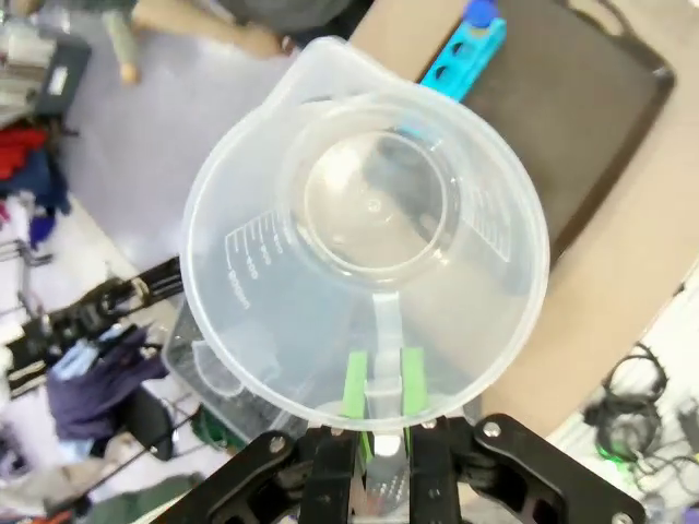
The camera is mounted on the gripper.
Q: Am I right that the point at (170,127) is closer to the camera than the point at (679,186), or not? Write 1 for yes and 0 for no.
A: 0
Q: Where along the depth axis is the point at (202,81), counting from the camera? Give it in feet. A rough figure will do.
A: About 5 ft
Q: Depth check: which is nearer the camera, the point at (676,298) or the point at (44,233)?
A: The point at (676,298)
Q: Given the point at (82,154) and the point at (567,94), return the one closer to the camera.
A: The point at (567,94)
